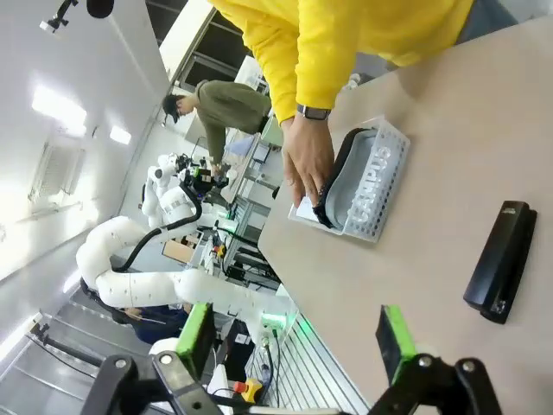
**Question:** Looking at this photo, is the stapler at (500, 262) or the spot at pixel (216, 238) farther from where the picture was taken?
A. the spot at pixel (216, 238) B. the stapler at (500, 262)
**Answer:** A. the spot at pixel (216, 238)

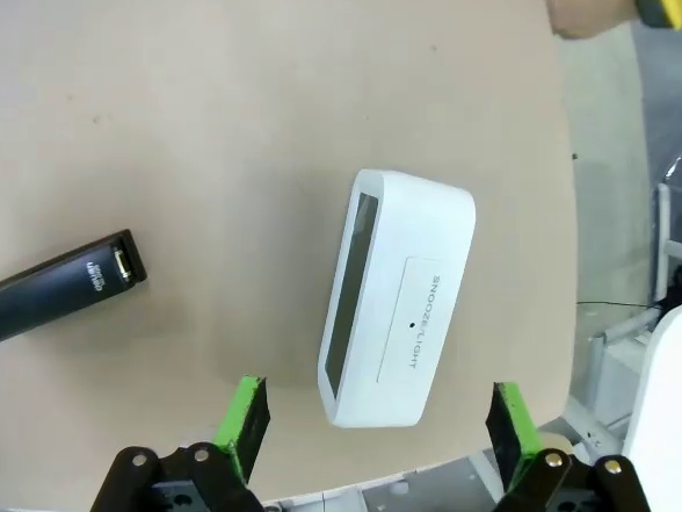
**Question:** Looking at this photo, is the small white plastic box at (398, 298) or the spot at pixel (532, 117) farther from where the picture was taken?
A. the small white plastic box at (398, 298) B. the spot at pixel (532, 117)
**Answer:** B. the spot at pixel (532, 117)

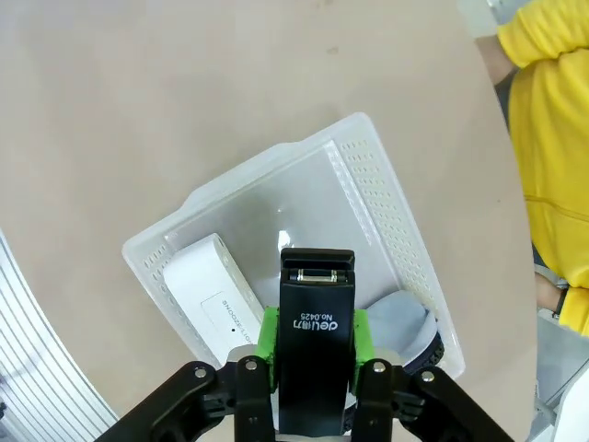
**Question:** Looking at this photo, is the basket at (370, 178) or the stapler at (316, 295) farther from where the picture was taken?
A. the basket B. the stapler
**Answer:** A. the basket

